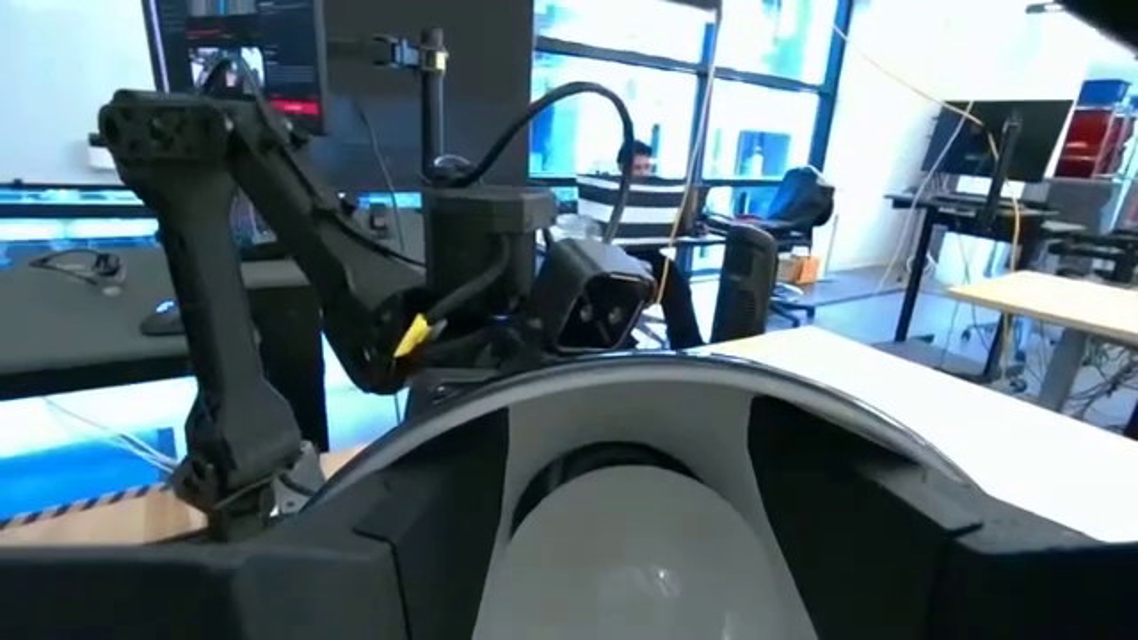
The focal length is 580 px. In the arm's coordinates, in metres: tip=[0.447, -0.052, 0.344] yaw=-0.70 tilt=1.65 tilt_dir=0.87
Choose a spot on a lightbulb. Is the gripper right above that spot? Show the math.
Lightbulb: pixel (623, 552)
Spot straight below the gripper: (634, 430)
Offset right in the picture ≈ -0.001 m
Offset up in the picture ≈ -0.008 m
Picture right, in the arm's axes = (cos(yaw), sin(yaw)) = (cos(-0.70), sin(-0.70)) = (0.765, -0.644)
Picture up, in the arm's axes = (-sin(yaw), cos(yaw)) = (0.644, 0.765)
Move = offset right × picture right + offset up × picture up = -0.001 × (0.765, -0.644) + (-0.008) × (0.644, 0.765) = (-0.006, -0.005) m
New position = tip + move = (0.447, -0.052) + (-0.006, -0.005) = (0.441, -0.057) m
Length of the move = √((-0.006)² + (-0.005)²) = 0.008 m
Lined up (within 0.02 m)? 0.008 < 0.02, so yes
